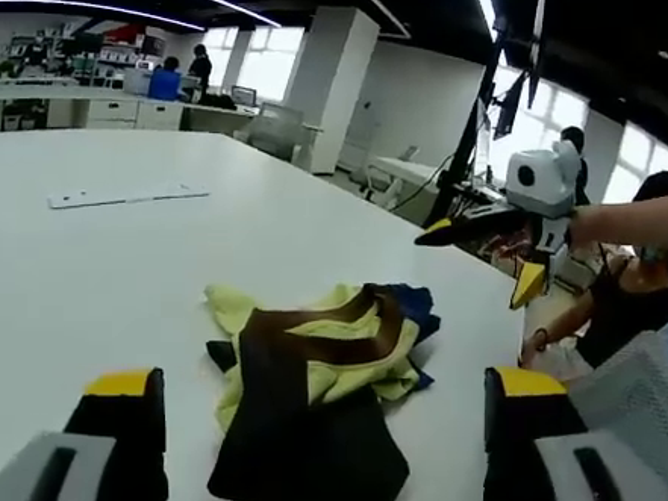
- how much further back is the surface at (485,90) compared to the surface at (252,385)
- It's 668 mm deeper.
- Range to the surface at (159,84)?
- Depth: 2066 mm.
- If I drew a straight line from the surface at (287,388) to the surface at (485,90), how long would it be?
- About 1021 mm, straight-line.
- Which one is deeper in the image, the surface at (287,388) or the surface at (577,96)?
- The surface at (577,96) is farther.
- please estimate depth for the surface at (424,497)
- 170 mm, roughly.
